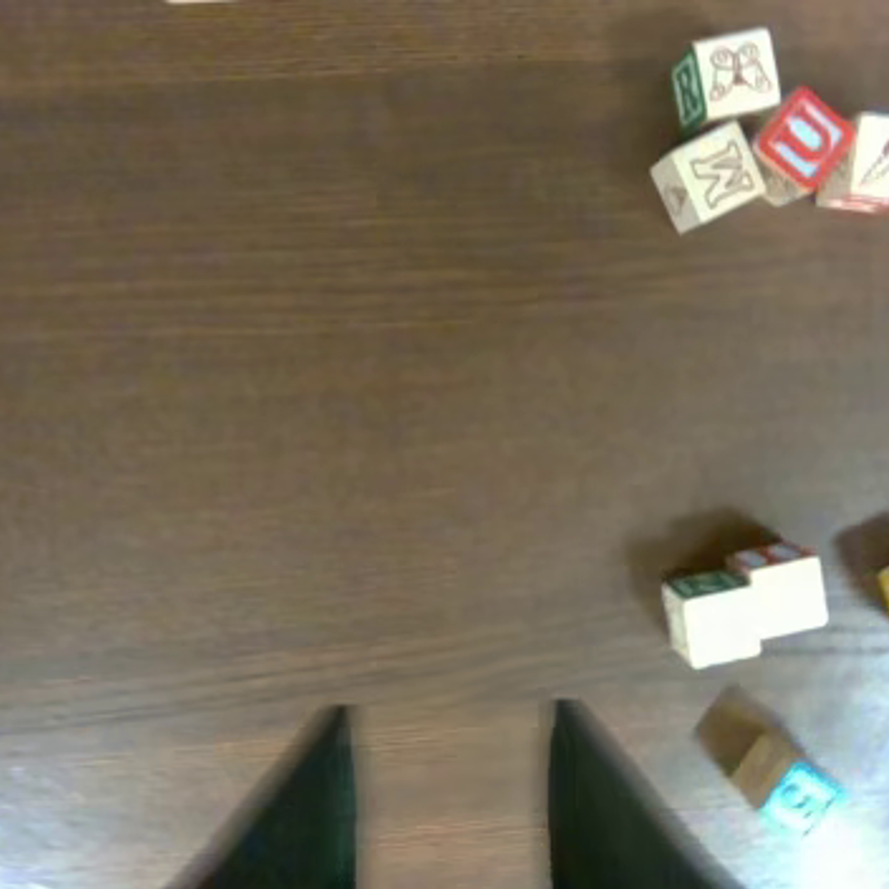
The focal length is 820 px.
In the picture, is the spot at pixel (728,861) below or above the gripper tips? In the picture, the spot at pixel (728,861) is below the gripper tips.
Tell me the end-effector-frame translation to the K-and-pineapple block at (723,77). It's 10.3cm right, 6.5cm up and 27.9cm forward.
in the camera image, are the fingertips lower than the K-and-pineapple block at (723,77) Yes.
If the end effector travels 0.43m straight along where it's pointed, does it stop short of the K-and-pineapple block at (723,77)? No.
